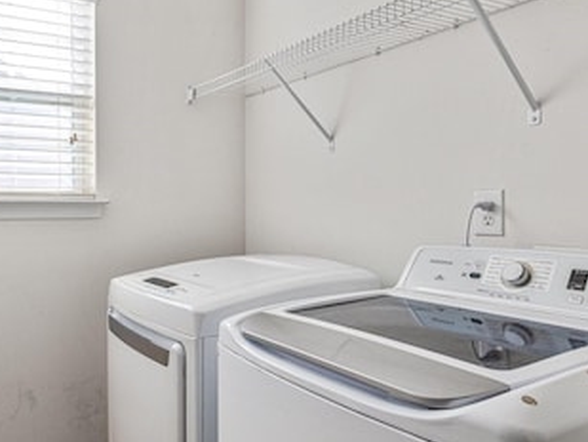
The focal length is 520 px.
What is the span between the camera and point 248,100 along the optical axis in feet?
8.21

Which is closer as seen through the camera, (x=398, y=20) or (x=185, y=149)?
(x=398, y=20)

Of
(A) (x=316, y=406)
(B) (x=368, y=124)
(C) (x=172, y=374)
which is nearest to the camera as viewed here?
(A) (x=316, y=406)

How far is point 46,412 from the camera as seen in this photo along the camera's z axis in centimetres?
195

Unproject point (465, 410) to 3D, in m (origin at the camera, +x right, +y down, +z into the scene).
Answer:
(0.20, 0.24, 0.72)

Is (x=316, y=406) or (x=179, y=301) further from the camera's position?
(x=179, y=301)

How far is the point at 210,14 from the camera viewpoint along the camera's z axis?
2405 millimetres

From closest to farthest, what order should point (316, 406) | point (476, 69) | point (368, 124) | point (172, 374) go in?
point (316, 406)
point (172, 374)
point (476, 69)
point (368, 124)

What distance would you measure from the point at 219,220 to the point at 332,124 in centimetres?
72

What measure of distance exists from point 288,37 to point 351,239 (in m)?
0.93

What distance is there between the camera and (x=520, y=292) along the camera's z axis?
1.30 m

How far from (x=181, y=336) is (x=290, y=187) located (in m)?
1.08

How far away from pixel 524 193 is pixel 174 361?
1.01 m

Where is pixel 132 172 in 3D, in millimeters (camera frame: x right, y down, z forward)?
(-707, -211, 2160)

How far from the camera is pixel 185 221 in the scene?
233cm

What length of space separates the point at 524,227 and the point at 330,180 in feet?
2.45

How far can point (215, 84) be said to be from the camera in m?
2.37

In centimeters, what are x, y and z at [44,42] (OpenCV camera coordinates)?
(-101, -72, 194)

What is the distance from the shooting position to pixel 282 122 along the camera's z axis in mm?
2313

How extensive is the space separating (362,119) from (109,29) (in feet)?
3.65

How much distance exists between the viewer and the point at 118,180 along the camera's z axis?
83.5 inches

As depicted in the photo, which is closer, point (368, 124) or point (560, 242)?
point (560, 242)

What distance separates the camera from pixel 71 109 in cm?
202
